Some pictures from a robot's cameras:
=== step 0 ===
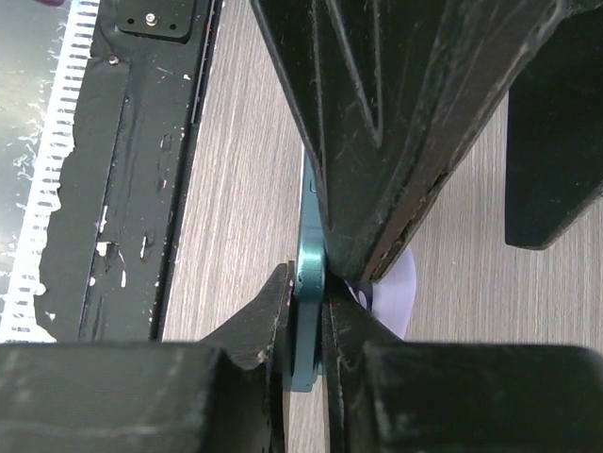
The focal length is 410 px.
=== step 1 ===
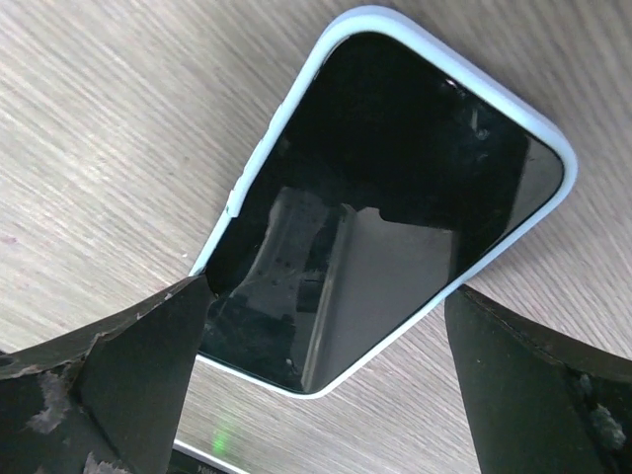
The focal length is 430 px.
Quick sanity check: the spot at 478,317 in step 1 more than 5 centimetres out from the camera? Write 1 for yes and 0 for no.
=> 1
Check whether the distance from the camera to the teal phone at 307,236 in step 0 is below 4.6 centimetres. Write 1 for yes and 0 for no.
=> 0
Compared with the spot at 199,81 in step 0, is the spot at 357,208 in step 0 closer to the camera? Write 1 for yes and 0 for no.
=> 1
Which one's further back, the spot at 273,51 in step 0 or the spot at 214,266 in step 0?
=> The spot at 214,266 in step 0.
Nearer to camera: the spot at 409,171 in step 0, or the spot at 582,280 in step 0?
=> The spot at 409,171 in step 0.
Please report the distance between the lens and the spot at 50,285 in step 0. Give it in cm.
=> Approximately 36.0 centimetres.
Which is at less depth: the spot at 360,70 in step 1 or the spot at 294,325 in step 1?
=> The spot at 360,70 in step 1.
